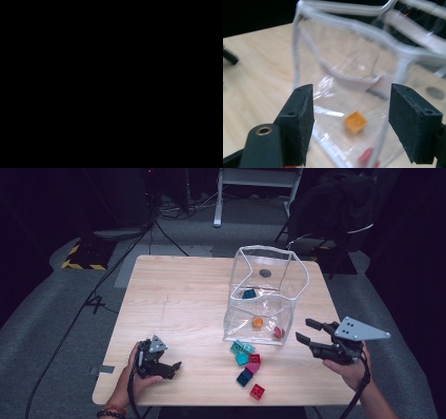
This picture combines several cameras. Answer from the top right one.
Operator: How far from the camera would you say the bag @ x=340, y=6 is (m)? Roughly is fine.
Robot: 0.26 m
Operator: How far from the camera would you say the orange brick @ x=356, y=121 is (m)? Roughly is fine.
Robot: 0.33 m
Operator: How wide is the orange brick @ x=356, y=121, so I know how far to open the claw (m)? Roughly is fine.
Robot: 0.04 m
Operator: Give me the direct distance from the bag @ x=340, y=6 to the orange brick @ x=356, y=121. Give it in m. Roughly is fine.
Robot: 0.20 m
